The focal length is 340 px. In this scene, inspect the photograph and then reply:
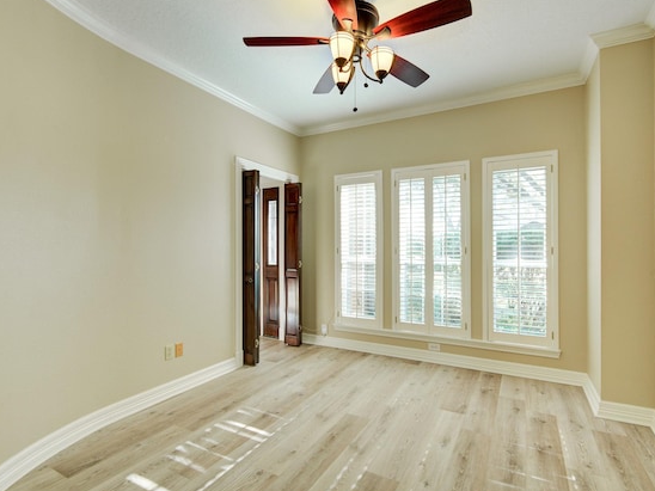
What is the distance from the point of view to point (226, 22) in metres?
2.45

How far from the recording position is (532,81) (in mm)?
3271

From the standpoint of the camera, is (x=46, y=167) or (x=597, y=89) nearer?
(x=46, y=167)

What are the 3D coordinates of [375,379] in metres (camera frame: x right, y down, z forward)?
(0.49, 1.33, 3.37)

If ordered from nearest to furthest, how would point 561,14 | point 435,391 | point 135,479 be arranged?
1. point 135,479
2. point 561,14
3. point 435,391

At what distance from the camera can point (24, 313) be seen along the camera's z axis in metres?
2.07

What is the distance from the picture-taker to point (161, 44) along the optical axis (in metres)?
2.75

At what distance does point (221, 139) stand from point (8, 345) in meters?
2.41

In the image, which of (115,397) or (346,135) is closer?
(115,397)

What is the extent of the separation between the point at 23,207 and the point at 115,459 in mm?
1609

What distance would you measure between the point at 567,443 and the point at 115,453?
2.91 m

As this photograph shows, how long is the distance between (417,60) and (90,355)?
11.3 feet

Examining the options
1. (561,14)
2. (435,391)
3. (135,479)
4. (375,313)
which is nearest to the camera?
(135,479)

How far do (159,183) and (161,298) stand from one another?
979 millimetres

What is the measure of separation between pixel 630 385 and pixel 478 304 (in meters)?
1.36

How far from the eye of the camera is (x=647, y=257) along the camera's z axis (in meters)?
2.39

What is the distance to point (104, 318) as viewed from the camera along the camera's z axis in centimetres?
254

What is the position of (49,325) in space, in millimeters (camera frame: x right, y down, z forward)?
(-1746, 505, 2210)

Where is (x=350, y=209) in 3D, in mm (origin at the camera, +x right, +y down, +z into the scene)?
(307, -459, 4373)

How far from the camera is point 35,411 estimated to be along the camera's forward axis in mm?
2107

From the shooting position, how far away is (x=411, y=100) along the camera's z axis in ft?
12.3

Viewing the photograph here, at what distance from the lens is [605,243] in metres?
2.54
